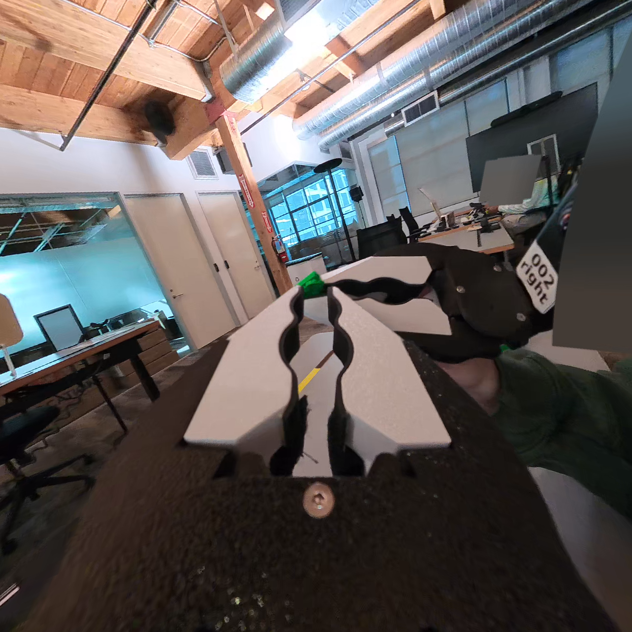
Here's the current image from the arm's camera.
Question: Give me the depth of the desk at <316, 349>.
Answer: 3.0 feet

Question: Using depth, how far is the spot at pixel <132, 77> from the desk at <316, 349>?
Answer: 11.4 feet

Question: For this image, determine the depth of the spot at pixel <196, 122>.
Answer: 11.9 feet

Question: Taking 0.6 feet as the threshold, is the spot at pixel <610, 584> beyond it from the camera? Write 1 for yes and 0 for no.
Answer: 1

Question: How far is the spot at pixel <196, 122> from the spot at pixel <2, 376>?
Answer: 12.2 feet

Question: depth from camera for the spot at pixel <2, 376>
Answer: 4.5 feet

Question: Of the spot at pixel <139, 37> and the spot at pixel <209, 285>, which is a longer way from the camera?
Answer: the spot at pixel <209, 285>

